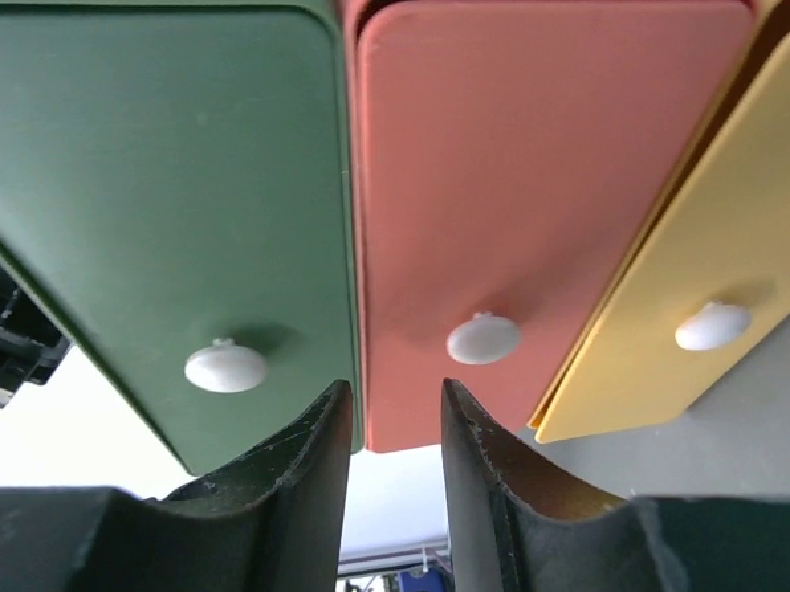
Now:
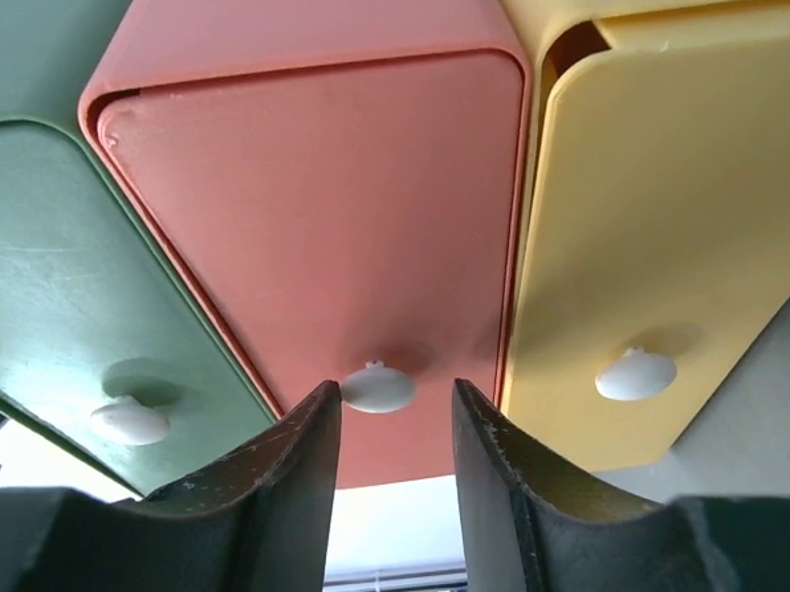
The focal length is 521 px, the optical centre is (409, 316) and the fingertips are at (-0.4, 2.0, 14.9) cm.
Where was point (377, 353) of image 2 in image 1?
[494, 302]
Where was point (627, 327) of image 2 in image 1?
[715, 282]
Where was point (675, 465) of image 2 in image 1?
[690, 424]
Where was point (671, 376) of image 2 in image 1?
[745, 326]
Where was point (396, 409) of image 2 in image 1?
[497, 360]
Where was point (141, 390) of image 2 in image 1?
[247, 331]
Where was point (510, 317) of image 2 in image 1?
[627, 269]
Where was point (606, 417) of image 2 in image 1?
[658, 372]
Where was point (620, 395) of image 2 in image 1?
[698, 343]
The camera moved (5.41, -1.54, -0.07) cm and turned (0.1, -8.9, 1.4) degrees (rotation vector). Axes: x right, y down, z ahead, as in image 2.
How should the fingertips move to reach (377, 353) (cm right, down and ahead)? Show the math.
Same point in image 1: (494, 302)
Lens distortion: small
With the camera's turn undone = (494, 302) rotated by (-0.1, 8.9, -1.4) degrees = (580, 299)
Parallax in x = 580 - 377 = 203 px
Pixels from centre = 580 - 409 = 171 px
Depth = (focal length * move right - pixels from centre * move ahead) / parallax = (521 * 5.41 - 171 * (-0.07)) / 203 = (2818.61 - (-11.97)) / 203 = 2830.58 / 203 = 13.9 cm
Right of the camera = (x - centre x) * depth / focal length = (377 - 409) * 13.9 / 521 = -0.9 cm
Down from the camera = (y - centre y) * depth / focal length = (353 - 316) * 13.9 / 521 = 1.0 cm
Offset = (right, down, depth) - fingertips = (-0.9, 1.0, 13.9) - (-0.4, 2.0, 14.9) = (-0.5, -1.0, -1.0) cm
Between the fingers? maybe
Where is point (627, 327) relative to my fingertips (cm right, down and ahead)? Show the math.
Same point in image 1: (715, 282)
Lens distortion: small
With the camera's turn undone = (715, 282) rotated by (-0.1, 8.9, -1.4) degrees = (835, 270)
Parallax in x = 835 - 627 = 208 px
Pixels from centre = 835 - 409 = 426 px
Depth = (focal length * move right - pixels from centre * move ahead) / parallax = (521 * 5.41 - 426 * (-0.07)) / 208 = (2818.61 - (-29.82)) / 208 = 2848.43 / 208 = 13.7 cm
Right of the camera = (x - centre x) * depth / focal length = (627 - 409) * 13.7 / 521 = 5.7 cm
Down from the camera = (y - centre y) * depth / focal length = (327 - 316) * 13.7 / 521 = 0.3 cm
Offset = (right, down, depth) - fingertips = (5.7, 0.3, 13.7) - (-0.4, 2.0, 14.9) = (6.1, -1.7, -1.2) cm
Between the fingers? no
